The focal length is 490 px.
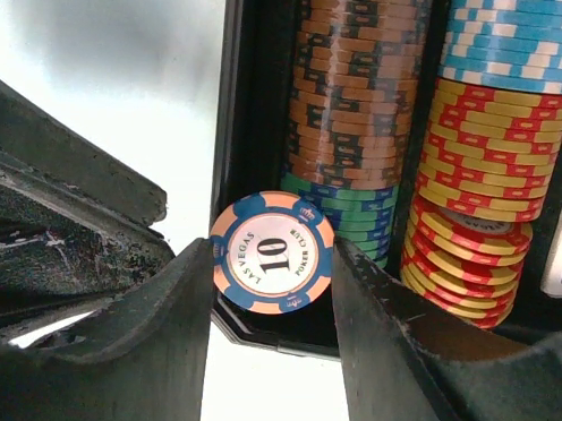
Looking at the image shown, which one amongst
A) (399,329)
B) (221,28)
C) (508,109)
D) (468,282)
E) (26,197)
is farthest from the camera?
(221,28)

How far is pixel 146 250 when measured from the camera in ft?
0.41

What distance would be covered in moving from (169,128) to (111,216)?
87 mm

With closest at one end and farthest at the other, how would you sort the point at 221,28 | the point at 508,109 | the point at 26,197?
the point at 26,197 < the point at 508,109 < the point at 221,28

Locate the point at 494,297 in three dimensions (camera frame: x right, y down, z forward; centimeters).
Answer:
(6.9, 2.8, 15.8)

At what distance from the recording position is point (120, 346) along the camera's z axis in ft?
0.23

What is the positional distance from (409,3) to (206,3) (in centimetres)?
8.2

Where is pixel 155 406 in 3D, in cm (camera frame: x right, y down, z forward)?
(-1.9, 3.0, 7.4)

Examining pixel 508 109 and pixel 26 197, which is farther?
pixel 508 109

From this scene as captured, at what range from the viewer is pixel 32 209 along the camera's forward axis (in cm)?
11.0

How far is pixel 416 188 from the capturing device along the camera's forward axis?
16.3 cm

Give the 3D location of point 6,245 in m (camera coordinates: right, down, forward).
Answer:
(-0.062, 0.008, 0.108)

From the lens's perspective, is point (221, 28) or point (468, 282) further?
point (221, 28)

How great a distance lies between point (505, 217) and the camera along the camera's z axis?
0.14 metres

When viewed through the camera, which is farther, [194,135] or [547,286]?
[194,135]

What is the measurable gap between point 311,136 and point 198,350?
2.77 inches

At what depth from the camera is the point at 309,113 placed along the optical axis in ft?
0.48

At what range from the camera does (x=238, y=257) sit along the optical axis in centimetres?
15.0

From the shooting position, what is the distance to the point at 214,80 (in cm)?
18.9

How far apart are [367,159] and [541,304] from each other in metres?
0.08

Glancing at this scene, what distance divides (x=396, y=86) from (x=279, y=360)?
0.14m

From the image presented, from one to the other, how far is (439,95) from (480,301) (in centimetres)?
6.7

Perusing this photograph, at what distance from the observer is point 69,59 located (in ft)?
0.64
